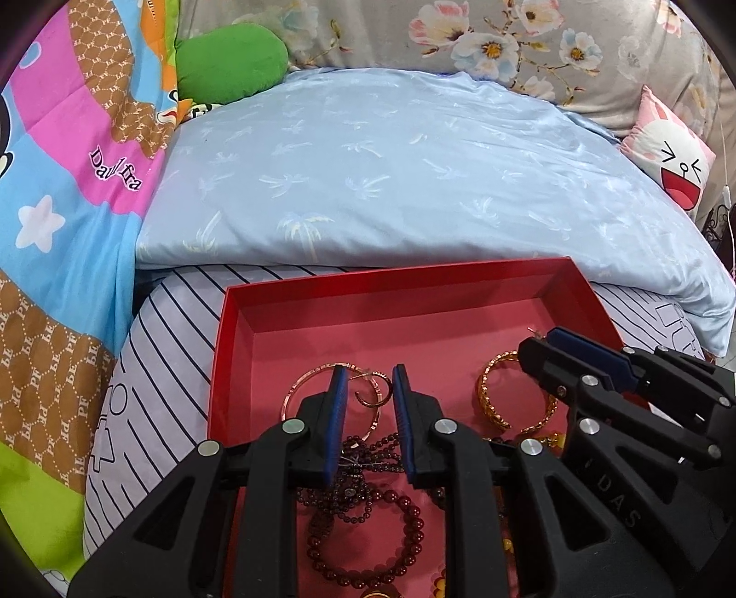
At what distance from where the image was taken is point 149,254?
0.653 ft

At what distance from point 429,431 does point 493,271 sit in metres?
0.130

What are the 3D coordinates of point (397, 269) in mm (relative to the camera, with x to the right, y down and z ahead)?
(17, -17, 161)

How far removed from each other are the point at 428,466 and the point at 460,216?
199mm

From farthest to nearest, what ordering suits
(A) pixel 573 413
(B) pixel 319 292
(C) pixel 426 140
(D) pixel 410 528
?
1. (C) pixel 426 140
2. (B) pixel 319 292
3. (D) pixel 410 528
4. (A) pixel 573 413

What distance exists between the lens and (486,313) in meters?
0.198

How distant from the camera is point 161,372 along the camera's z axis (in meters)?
0.163

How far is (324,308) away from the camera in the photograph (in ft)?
0.577

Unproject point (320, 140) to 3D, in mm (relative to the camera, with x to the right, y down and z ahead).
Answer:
(-58, -194, 305)

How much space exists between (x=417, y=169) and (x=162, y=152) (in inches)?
13.14

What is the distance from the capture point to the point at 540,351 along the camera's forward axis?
11.1 centimetres

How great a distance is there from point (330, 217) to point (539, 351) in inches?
6.57

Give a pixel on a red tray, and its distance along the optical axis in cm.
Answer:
[391,284], 16.9 cm

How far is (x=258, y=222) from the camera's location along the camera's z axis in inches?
7.93

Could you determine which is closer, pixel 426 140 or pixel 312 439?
pixel 312 439

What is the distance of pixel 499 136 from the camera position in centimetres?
36.0

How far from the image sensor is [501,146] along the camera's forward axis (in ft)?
1.086

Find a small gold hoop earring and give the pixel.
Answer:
(374,391)

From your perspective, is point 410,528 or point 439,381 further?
point 439,381
